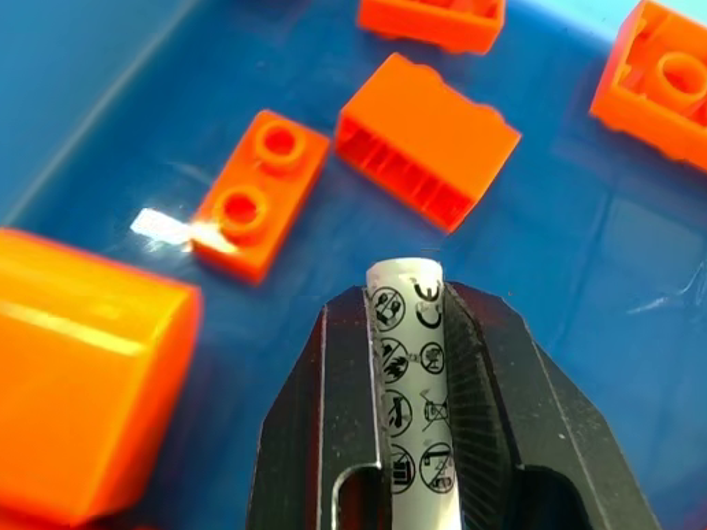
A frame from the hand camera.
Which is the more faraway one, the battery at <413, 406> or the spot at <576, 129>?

The more distant is the spot at <576, 129>.

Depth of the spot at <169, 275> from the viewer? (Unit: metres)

Looks like 0.11 metres.

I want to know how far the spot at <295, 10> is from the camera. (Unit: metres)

Close to 0.14 metres.

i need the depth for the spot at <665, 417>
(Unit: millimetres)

It's about 119 millimetres away.

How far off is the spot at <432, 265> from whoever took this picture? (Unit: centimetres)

The depth is 10 centimetres.

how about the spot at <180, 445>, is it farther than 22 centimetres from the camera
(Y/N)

N

